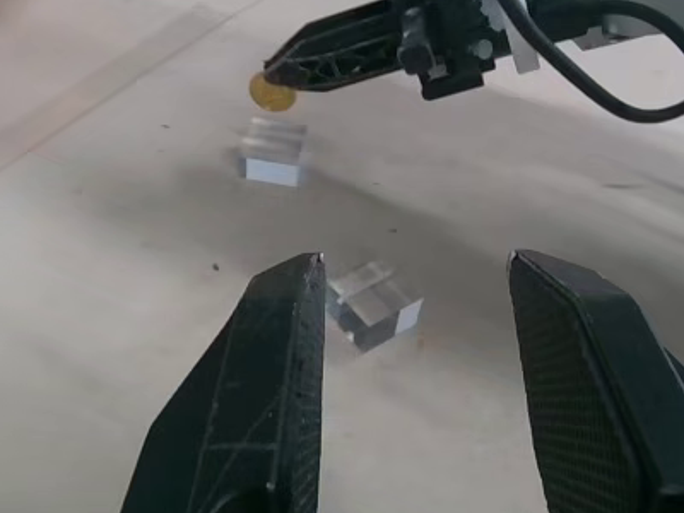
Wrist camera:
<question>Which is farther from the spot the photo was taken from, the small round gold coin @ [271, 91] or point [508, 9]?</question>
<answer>the small round gold coin @ [271, 91]</answer>
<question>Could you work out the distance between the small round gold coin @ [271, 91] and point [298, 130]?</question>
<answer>about 2.5 cm</answer>
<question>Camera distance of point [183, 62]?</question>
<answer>about 39.9 cm</answer>
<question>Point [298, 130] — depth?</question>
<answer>about 33.4 cm</answer>
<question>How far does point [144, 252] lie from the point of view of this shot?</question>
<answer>about 29.1 cm</answer>
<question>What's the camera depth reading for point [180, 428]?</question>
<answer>about 6.7 cm</answer>
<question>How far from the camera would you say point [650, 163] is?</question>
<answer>about 37.9 cm</answer>
